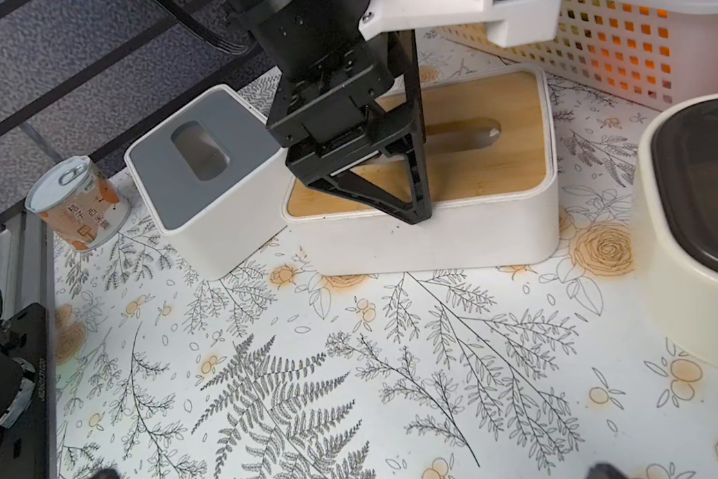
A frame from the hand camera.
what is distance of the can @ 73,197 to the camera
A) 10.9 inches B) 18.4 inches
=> B
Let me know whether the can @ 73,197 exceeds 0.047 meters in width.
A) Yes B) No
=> A
